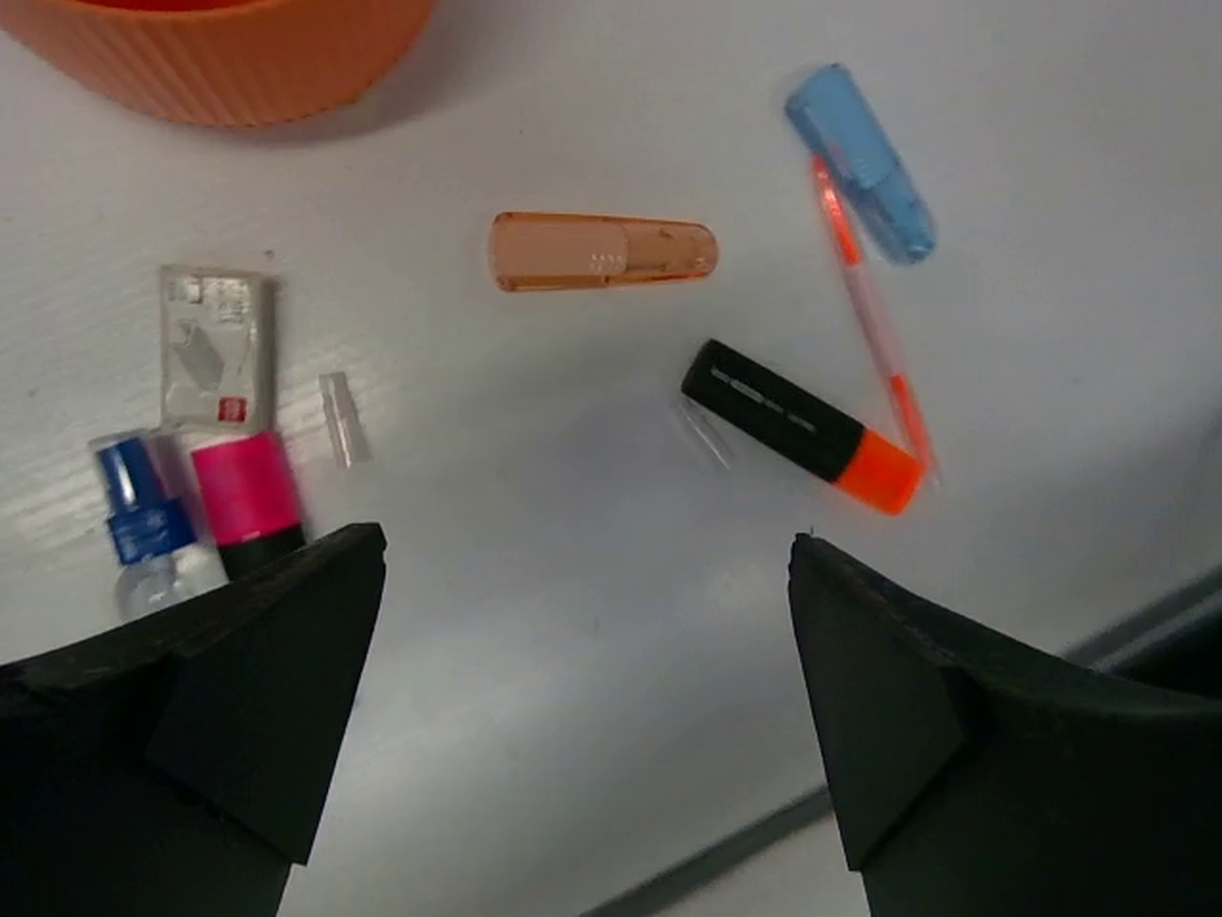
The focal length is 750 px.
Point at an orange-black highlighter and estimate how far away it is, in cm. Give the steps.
Location: (829, 444)
Endpoints: (787, 457), (820, 399)
Apparent size = √((820 - 787)² + (457 - 399)²) = 67 px
Physical size ≈ 2.6 cm
Depth = focal length × physical size / apparent size = 750 × 2.6 / 67 = 29.1 cm
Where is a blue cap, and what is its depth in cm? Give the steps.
Location: (837, 125)
Endpoints: (810, 78), (915, 260)
Apparent size = √((915 - 810)² + (260 - 78)²) = 210 px
Physical size ≈ 8.3 cm
Depth = focal length × physical size / apparent size = 750 × 8.3 / 210 = 29.6 cm
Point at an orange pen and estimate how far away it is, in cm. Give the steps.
Location: (867, 300)
Endpoints: (813, 161), (937, 480)
Apparent size = √((937 - 813)² + (480 - 161)²) = 342 px
Physical size ≈ 14.3 cm
Depth = focal length × physical size / apparent size = 750 × 14.3 / 342 = 31.4 cm
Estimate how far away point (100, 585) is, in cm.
25.0
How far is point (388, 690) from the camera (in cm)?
27.5
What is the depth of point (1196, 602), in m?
0.364
